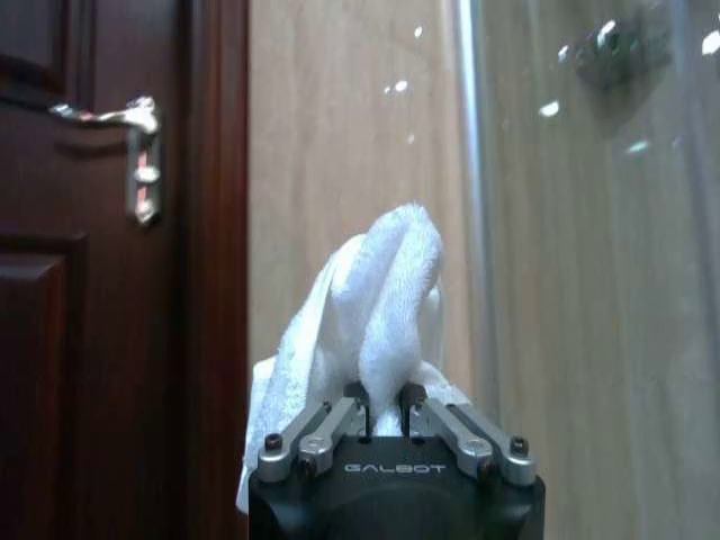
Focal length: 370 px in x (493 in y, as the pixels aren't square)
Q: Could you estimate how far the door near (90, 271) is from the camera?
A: I'd say 20.0 in.
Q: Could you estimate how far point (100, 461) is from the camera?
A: I'd say 19.6 in.
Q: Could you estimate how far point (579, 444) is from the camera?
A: I'd say 25.1 in.
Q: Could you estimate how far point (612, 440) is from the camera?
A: I'd say 23.5 in.
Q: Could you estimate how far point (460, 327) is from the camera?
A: I'd say 30.4 in.
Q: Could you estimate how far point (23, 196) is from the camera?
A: I'd say 18.7 in.
